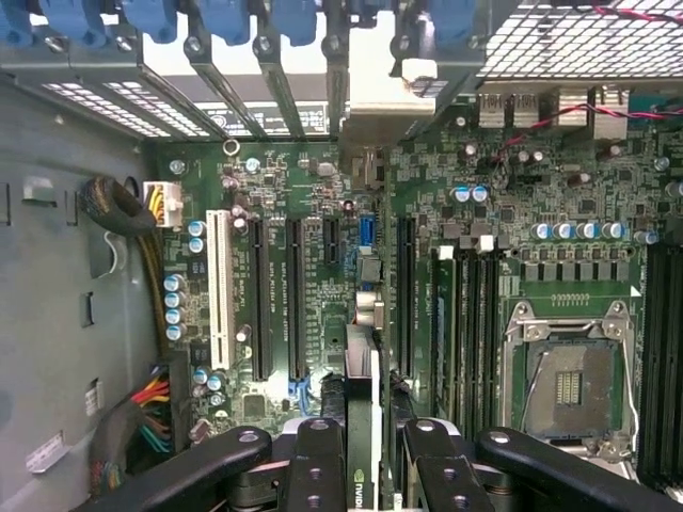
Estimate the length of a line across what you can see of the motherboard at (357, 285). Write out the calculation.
Actual span: about 27.2 cm
Opposite edges: (164, 283), (645, 289)
Span in the image = sqrt((645 - 164)^2 + (289 - 283)^2) = 481 px
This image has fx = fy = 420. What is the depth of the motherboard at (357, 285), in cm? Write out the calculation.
Depth = focal length * actual span / span in the image = 420 * 27.2 / 481 = 23.8 cm
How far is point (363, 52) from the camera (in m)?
0.122
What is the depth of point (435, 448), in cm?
9.5
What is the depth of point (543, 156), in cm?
23.2
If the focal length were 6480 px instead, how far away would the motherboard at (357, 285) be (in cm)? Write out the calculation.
Depth = focal length * actual span / span in the image = 6480 * 27.2 / 481 = 366.4 cm
